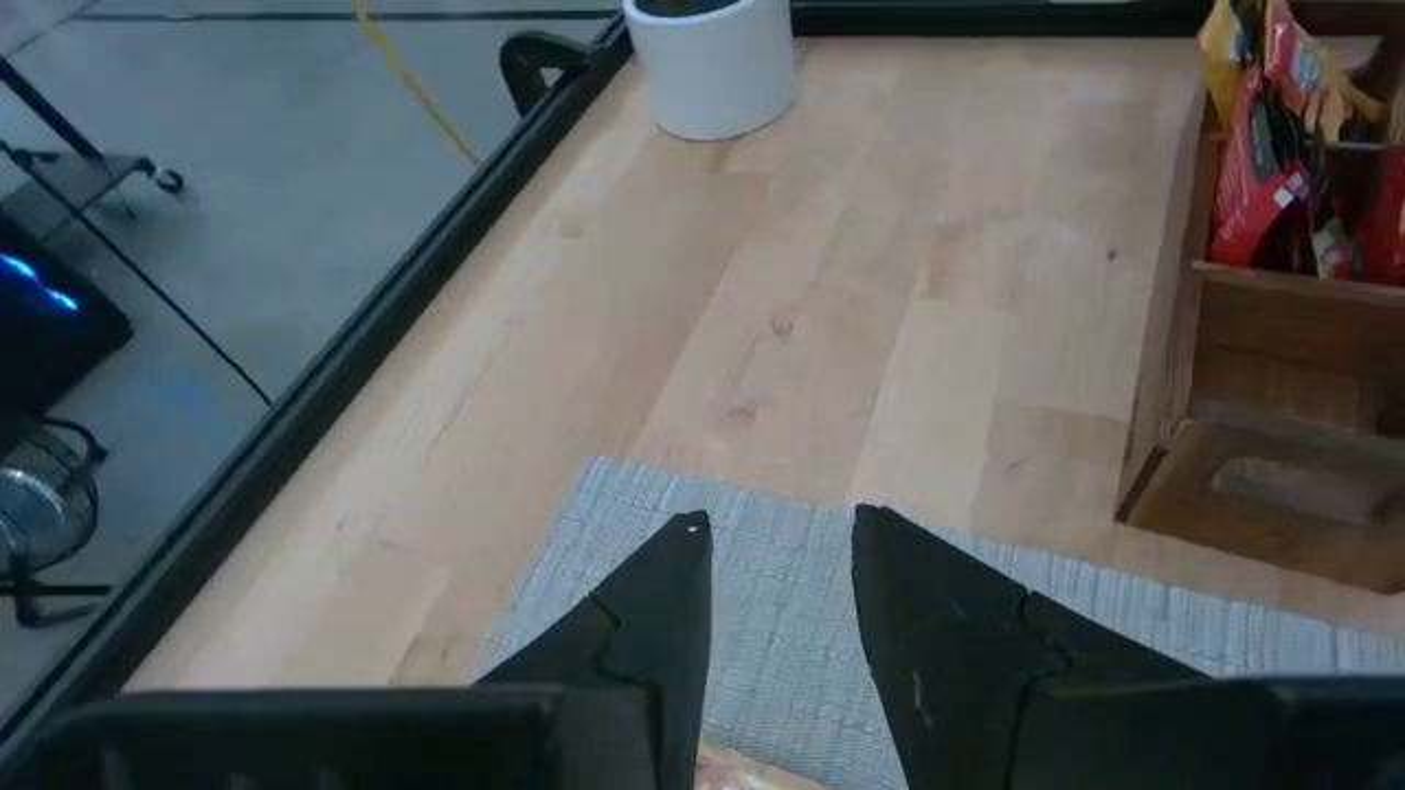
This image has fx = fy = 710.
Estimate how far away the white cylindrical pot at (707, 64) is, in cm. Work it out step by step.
True size ≈ 8.9 cm
Edge pixels: (646, 71), (795, 71)
Size in pixels = 795 - 646 = 149 px
Distance = focal length * true size / size in pixels = 710 * 8.9 / 149 = 42.4 cm
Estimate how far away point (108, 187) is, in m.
2.222
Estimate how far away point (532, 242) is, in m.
0.408
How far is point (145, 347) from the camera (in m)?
1.865
